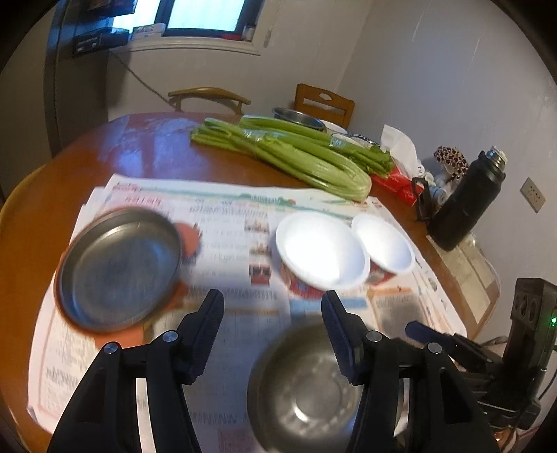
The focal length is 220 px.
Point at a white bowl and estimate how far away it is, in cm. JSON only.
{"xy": [320, 249], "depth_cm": 26.6}
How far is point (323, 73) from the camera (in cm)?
111.3
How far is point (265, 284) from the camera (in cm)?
23.2
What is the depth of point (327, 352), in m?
0.192
